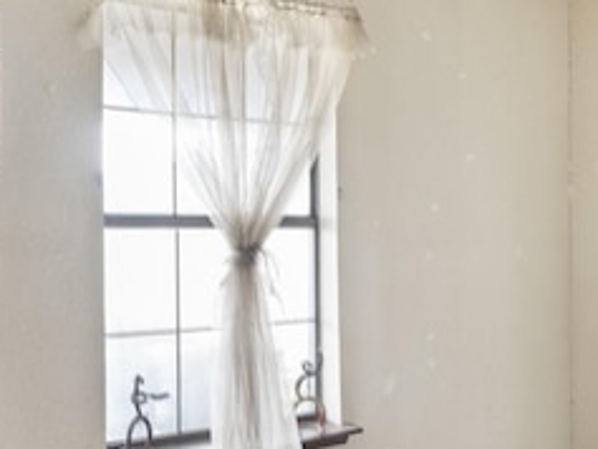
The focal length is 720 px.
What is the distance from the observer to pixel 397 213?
9.49ft

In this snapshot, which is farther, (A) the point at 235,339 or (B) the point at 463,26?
(B) the point at 463,26

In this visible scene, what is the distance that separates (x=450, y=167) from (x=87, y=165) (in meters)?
1.56

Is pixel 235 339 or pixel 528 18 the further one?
pixel 528 18

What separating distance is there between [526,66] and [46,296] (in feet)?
7.75

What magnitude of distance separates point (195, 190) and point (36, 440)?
919mm

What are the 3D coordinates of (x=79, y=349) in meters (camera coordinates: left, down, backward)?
(0.68, 0.39, -2.16)

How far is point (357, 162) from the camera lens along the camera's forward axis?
279 centimetres

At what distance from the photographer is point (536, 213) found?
337 cm

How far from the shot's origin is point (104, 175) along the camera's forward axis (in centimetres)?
229

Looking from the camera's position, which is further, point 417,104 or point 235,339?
point 417,104

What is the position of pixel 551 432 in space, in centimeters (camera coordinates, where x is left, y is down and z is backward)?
(-115, 97, -341)

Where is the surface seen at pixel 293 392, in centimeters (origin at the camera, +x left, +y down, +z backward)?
(3, 62, -265)

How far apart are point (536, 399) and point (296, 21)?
2027 millimetres

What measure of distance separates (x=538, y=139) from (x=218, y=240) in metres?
1.69

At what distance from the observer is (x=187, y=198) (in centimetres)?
247

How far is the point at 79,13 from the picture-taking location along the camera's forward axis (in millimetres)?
2175

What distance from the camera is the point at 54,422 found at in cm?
211

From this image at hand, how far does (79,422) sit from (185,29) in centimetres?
131

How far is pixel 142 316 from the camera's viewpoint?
93.9 inches

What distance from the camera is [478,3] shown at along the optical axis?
10.5 feet
